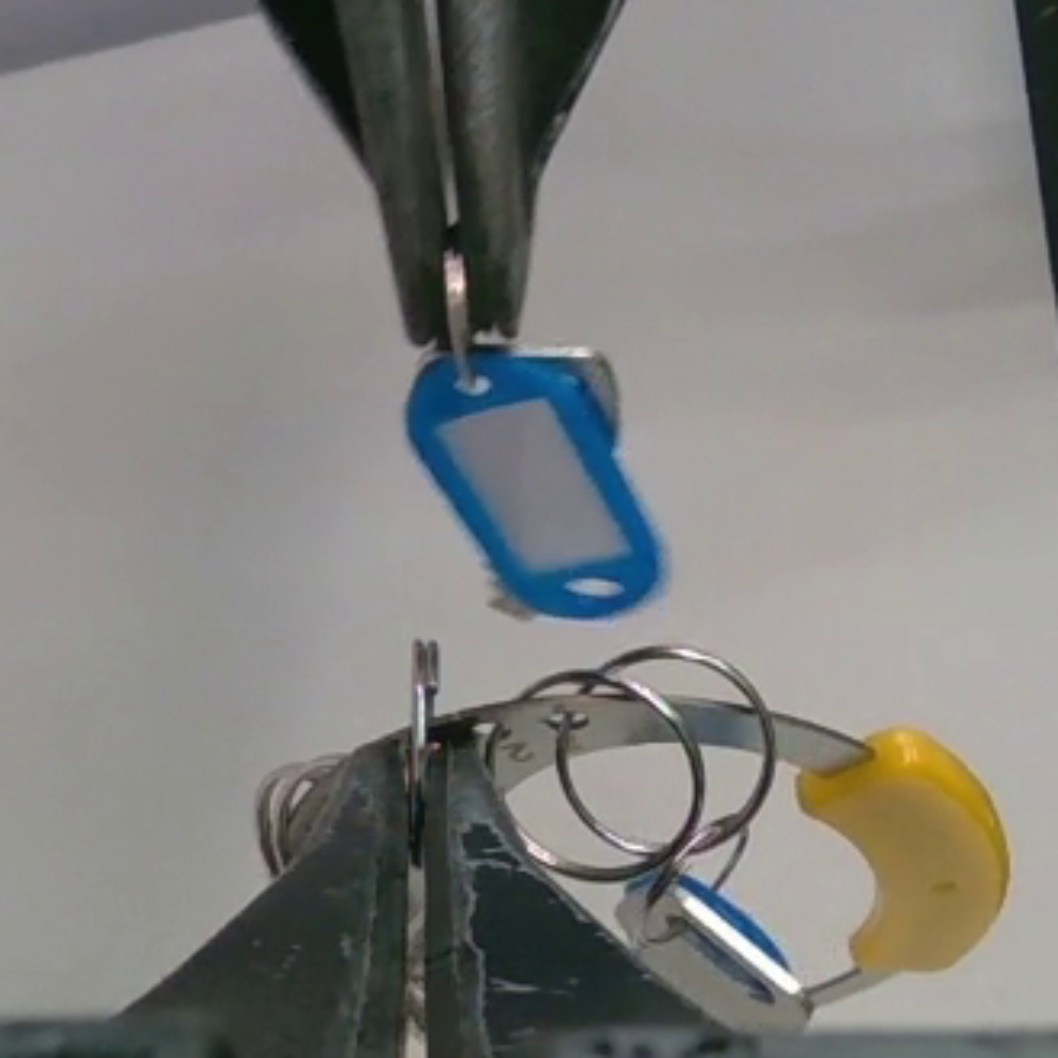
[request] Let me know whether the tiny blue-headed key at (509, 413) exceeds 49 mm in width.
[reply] No.
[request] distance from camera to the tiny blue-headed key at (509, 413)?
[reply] Roughly 15.5 cm.
